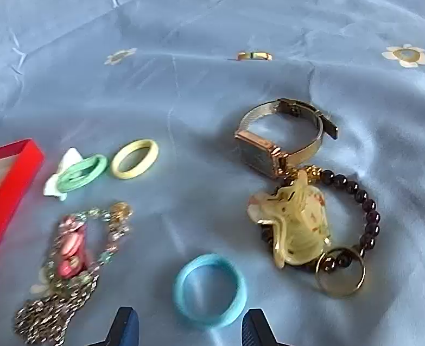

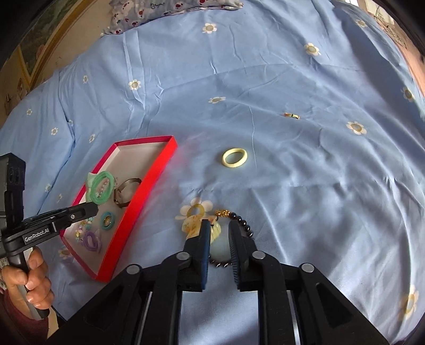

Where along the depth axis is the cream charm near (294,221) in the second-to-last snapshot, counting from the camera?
Roughly 14.5 cm from the viewpoint.

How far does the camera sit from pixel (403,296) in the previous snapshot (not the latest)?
11.9 cm from the camera.

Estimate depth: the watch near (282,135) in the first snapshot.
Roughly 21.7 cm from the viewpoint.

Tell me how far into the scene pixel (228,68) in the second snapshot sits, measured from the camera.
It's 39.8 cm away.

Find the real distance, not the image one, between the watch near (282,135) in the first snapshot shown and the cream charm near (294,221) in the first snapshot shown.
About 8.6 cm.

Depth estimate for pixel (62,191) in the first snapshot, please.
I'd say 24.3 cm.

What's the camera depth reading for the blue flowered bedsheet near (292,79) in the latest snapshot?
The depth is 33.2 cm.

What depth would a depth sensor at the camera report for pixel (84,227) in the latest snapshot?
24.9 cm from the camera.

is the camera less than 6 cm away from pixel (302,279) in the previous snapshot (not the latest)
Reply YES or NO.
NO

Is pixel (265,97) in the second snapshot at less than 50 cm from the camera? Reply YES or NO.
YES

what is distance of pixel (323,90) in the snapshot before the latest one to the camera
About 22.6 cm from the camera.

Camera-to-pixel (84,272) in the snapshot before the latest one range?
It's roughly 19.0 cm from the lens.

